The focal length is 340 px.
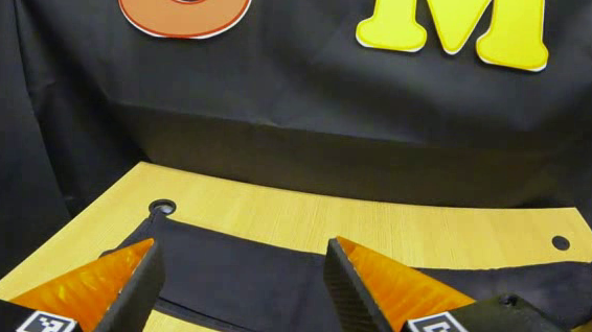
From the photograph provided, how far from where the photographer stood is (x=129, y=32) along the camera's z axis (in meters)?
0.502

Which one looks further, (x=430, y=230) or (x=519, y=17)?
(x=430, y=230)

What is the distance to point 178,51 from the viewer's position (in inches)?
20.06

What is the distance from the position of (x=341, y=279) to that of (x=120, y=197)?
607 millimetres

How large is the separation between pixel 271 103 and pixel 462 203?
44.7 centimetres

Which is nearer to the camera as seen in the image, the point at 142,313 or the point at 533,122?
the point at 142,313

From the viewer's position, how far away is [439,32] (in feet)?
1.393

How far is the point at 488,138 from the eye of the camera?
500 millimetres

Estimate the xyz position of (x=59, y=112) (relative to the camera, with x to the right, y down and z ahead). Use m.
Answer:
(-0.531, -0.119, 0.608)

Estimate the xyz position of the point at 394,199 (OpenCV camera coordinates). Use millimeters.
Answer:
(199, 82, 653)

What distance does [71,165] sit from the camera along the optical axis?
0.695 metres

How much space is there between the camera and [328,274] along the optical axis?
0.149m

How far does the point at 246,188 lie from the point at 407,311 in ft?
1.970

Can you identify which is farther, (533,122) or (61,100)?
(61,100)

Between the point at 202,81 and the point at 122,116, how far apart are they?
0.695 ft

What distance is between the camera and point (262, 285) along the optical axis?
472 mm

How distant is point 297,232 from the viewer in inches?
23.38
